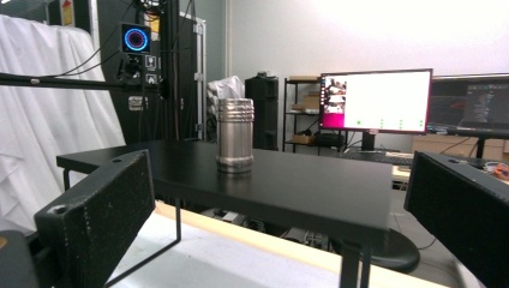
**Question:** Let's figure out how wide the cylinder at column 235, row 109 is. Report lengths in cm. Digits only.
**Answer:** 3.6

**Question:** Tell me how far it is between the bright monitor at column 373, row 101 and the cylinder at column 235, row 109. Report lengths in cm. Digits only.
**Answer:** 147.6

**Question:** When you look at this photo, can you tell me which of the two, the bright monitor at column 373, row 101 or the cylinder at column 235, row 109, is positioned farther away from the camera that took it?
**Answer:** bright monitor

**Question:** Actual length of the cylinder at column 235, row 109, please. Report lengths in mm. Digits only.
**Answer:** 78

